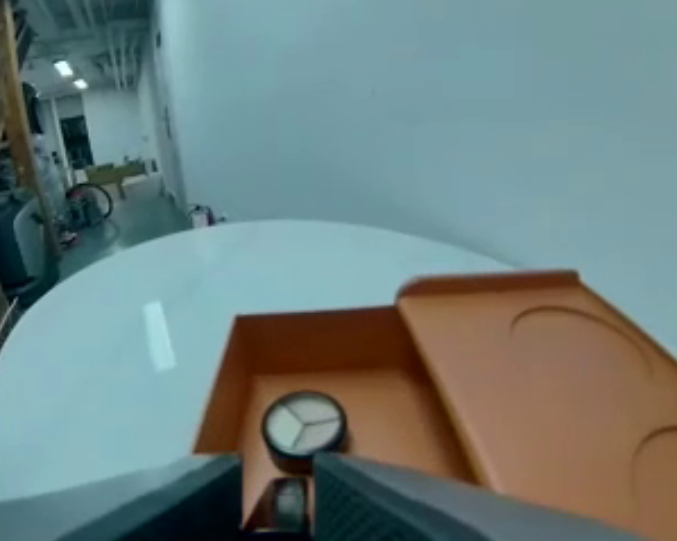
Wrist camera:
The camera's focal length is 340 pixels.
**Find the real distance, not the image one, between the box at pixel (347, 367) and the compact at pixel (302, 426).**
2.8 inches

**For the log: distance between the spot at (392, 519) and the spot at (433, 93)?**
20.9 inches

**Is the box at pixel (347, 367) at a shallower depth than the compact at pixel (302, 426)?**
No

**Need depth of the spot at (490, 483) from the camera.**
4.2 inches

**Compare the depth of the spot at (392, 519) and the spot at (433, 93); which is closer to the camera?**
The spot at (392, 519)

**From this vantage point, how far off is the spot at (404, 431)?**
7.9 inches

